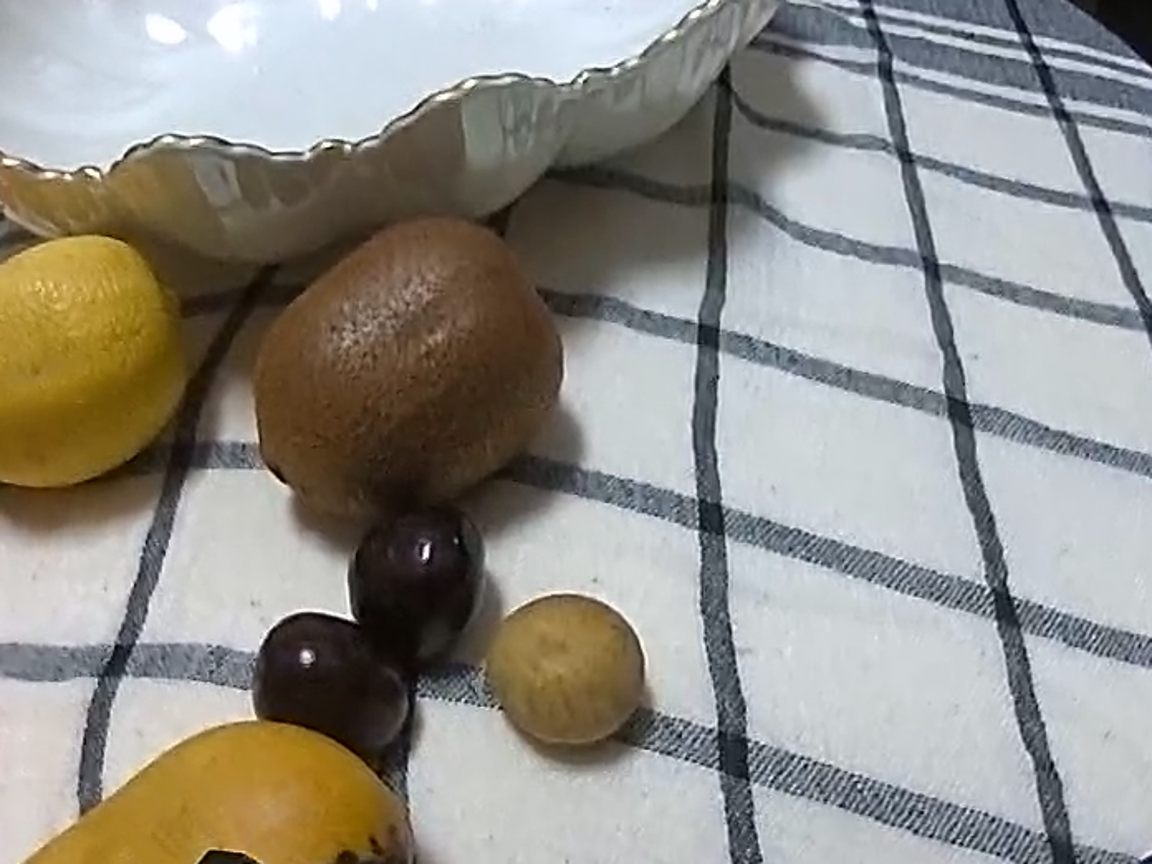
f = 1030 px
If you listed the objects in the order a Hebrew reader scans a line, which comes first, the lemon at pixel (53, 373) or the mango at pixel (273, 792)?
the mango
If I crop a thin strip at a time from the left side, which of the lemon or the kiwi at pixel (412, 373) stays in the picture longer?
the kiwi
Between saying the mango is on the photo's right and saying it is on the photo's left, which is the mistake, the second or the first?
the first
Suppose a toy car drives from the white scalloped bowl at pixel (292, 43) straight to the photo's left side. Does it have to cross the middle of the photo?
no
